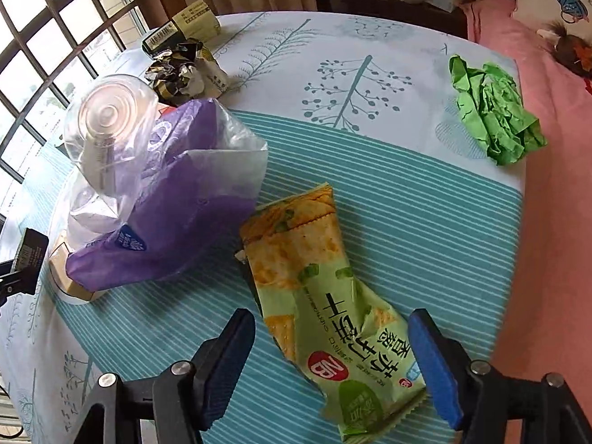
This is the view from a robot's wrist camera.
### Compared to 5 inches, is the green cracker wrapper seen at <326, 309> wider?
no

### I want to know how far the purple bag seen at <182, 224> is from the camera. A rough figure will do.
5 inches

